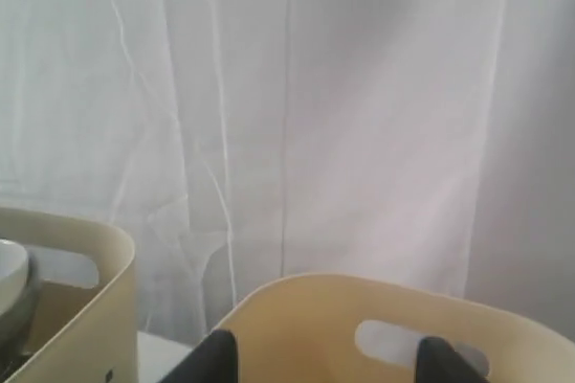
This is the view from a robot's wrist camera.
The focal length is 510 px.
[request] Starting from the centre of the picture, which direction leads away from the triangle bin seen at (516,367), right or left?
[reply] Left
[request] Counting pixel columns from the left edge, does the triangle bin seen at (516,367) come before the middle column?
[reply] No
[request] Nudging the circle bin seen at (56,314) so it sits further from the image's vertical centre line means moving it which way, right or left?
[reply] Left
